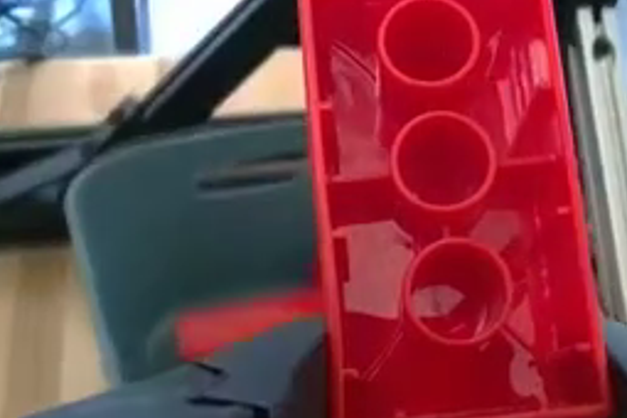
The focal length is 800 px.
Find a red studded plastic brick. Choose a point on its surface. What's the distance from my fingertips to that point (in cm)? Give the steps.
Where the fingertips would meet: pixel (452, 359), depth ≈ 11.0 cm
Red studded plastic brick: pixel (461, 311), depth ≈ 9.5 cm
Forward = object depth - fingertip depth = 9.5 - 11.0 = -1.5 cm
Right of the fingertips ≈ 0.0 cm
Down from the fingertips ≈ -0.8 cm
Straight-line distance = √(forward² + right² + down²) = √((-1.5)² + 0.0² + (-0.8)²) = 1.7 cm
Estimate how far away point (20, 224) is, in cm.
35.2
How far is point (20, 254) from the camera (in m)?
0.35
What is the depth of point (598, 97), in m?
0.35
